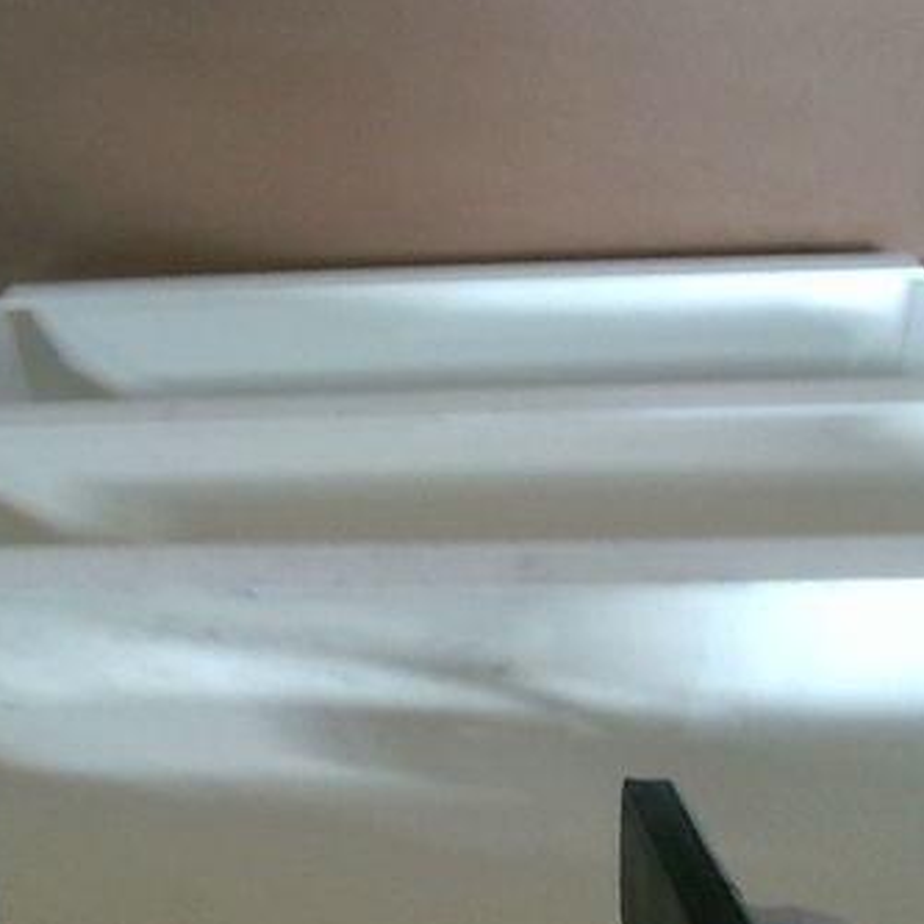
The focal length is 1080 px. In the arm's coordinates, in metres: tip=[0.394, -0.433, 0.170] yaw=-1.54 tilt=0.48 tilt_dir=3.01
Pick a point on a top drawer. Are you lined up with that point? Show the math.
Top drawer: pixel (425, 697)
Spot straight below the gripper: (324, 709)
Error right in the image ~ 0.017 m
Error up in the image ~ 0.004 m
Image right, in the arm's axes = (cos(yaw), sin(yaw)) = (cos(-1.54), sin(-1.54)) = (0.031, -1.000)
Image up, in the arm's axes = (-sin(yaw), cos(yaw)) = (1.000, 0.031)
Move = error right * image right + error up * image up = 0.017 * (0.031, -1.000) + 0.004 * (1.000, 0.031) = (0.005, -0.017) m
Goal = tip + move = (0.394, -0.433) + (0.005, -0.017) = (0.399, -0.450) m
Distance to move = sqrt(0.005**2 + (-0.017)**2) = 0.018 m
Lined up (within 0.02 m)? 0.018 < 0.02, so yes
